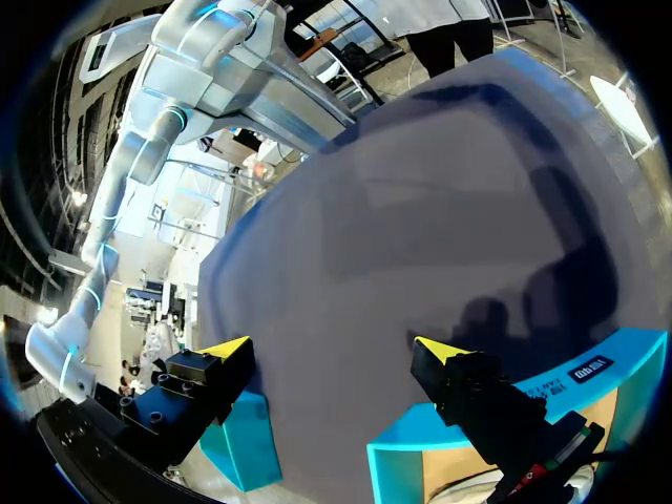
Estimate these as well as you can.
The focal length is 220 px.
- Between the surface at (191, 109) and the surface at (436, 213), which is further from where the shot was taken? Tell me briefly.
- The surface at (191, 109) is the more distant one.
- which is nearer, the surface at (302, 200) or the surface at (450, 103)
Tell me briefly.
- Closer: the surface at (450, 103)
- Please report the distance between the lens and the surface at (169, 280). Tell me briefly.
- Around 520.9 cm.
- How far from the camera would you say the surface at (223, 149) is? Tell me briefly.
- I'd estimate 263.4 cm.
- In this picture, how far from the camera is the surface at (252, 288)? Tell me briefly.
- It's about 64.8 cm away.
